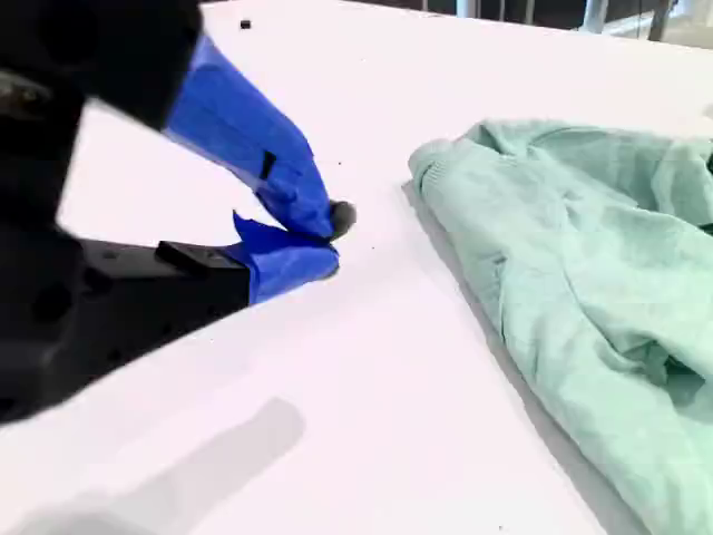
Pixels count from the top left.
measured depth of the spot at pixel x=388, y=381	0.15m
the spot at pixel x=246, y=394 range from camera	0.15m
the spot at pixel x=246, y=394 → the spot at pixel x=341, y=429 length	0.03m
